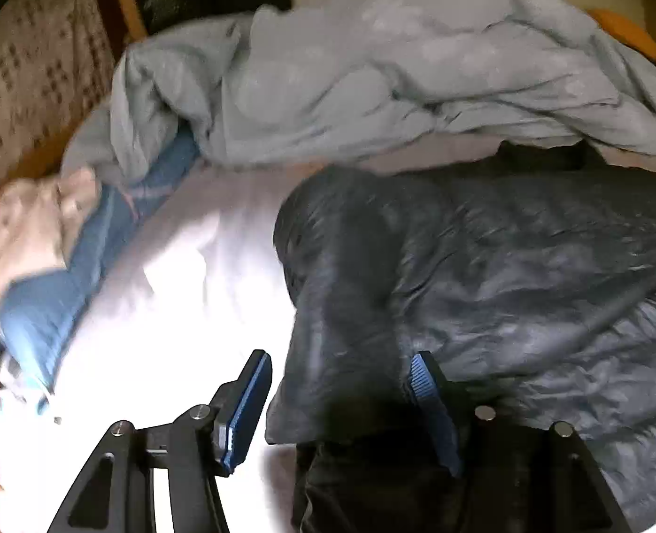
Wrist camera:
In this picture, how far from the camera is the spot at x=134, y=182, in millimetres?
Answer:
around 388 millimetres
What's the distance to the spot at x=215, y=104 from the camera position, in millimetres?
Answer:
around 451 millimetres
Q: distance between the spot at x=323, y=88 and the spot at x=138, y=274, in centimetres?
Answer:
around 35.8 centimetres
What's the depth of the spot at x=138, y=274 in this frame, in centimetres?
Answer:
around 29.7 centimetres
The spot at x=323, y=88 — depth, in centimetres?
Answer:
around 36.7 centimetres
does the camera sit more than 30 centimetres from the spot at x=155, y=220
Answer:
yes
